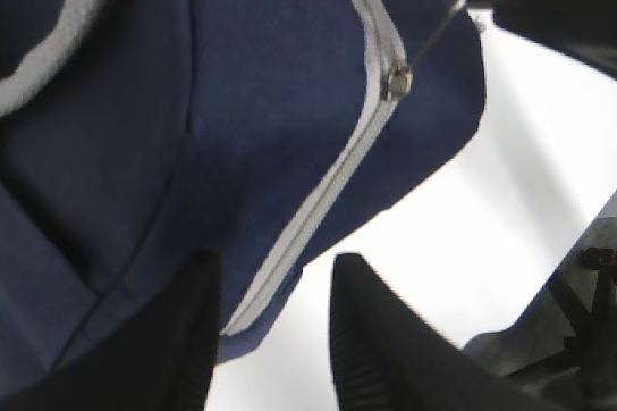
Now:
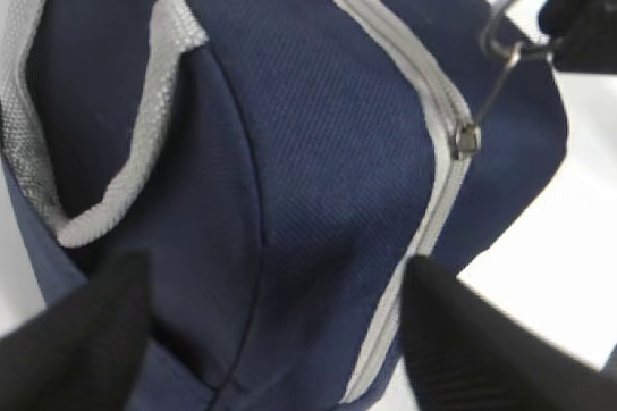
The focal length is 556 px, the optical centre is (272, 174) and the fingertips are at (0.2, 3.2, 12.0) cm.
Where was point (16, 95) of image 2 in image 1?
out of view
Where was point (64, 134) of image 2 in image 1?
out of view
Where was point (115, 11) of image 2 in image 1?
out of view
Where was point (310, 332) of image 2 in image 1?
[210, 245]
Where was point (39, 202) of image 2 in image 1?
out of view
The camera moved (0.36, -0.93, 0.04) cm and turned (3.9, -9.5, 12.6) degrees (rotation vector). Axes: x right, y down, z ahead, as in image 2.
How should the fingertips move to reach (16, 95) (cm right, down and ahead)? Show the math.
Same point in image 1: out of view, so can't triangulate
Estimated depth: about 22.2 cm
Right of the camera = (x - centre x) * depth / focal length = (16 - 272) * 22.2 / 556 = -10.2 cm
Down from the camera = (y - centre y) * depth / focal length = (95 - 174) * 22.2 / 556 = -3.2 cm
Offset = (right, down, depth) - fingertips = (-10.2, -3.2, 22.2) - (0.2, 3.2, 12.0) = (-10.4, -6.4, 10.2) cm
Is that point where the fingertips would close? no
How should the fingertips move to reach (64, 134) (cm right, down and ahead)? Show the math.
Same point in image 1: out of view, so can't triangulate
Estimated depth: about 21.5 cm
Right of the camera = (x - centre x) * depth / focal length = (64 - 272) * 21.5 / 556 = -8.0 cm
Down from the camera = (y - centre y) * depth / focal length = (134 - 174) * 21.5 / 556 = -1.5 cm
Offset = (right, down, depth) - fingertips = (-8.0, -1.5, 21.5) - (0.2, 3.2, 12.0) = (-8.2, -4.7, 9.5) cm
Is that point where the fingertips would close? no
